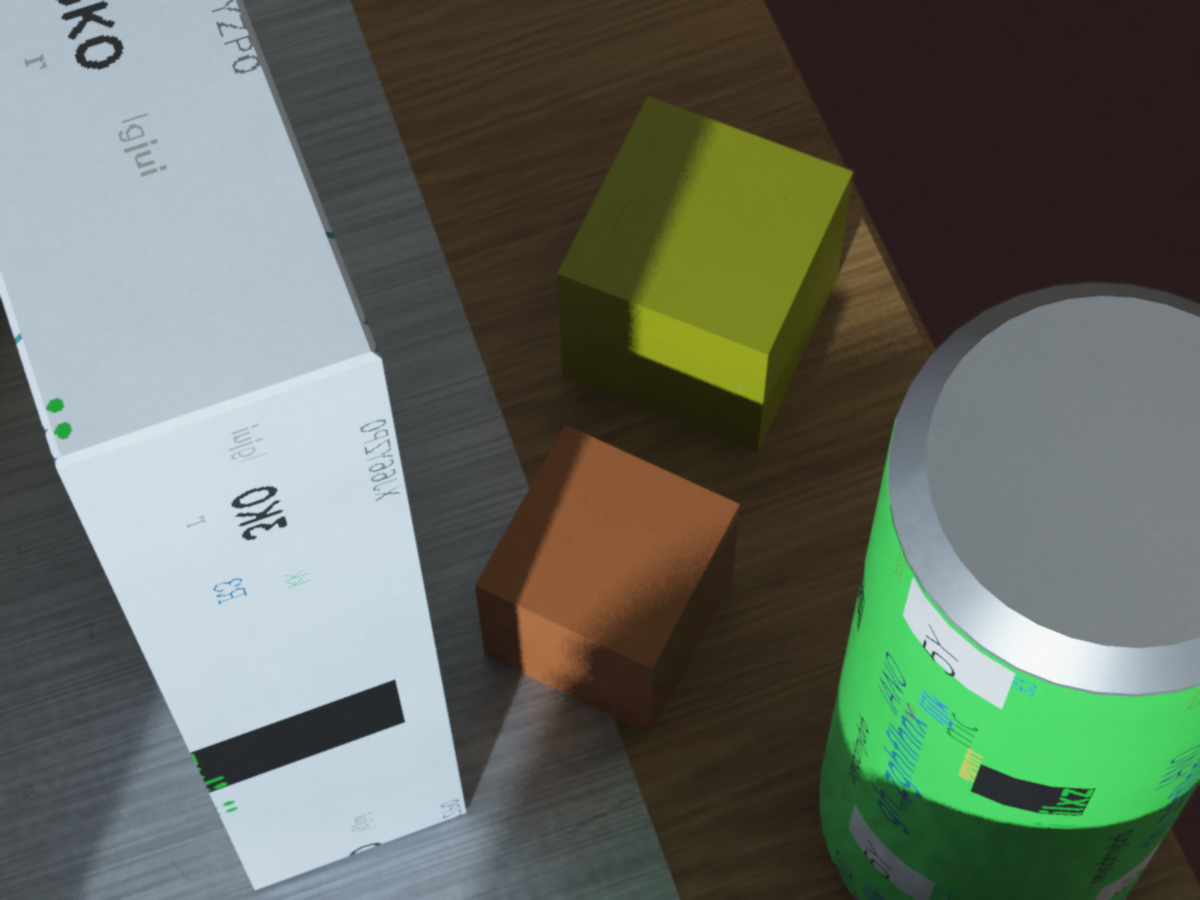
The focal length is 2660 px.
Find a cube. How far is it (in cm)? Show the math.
Location: (701, 272)
Edge pixels: (645, 407), (752, 135)
Apparent size = √((752 - 645)² + (407 - 135)²) = 292 px
Actual size ≈ 5.1 cm
Distance from the camera = focal length × actual size / apparent size = 2660 × 5.1 / 292 = 46.5 cm
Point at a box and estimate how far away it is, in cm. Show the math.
Location: (221, 419)
Edge pixels: (58, 470), (378, 353)
Apparent size = √((378 - 58)² + (470 - 353)²) = 341 px
Actual size ≈ 3.6 cm
Distance from the camera = focal length × actual size / apparent size = 2660 × 3.6 / 341 = 28.1 cm
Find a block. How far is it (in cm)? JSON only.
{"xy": [607, 578], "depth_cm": 41.5}
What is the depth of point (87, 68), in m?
0.298
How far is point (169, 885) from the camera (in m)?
0.427
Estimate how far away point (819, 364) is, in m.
0.465
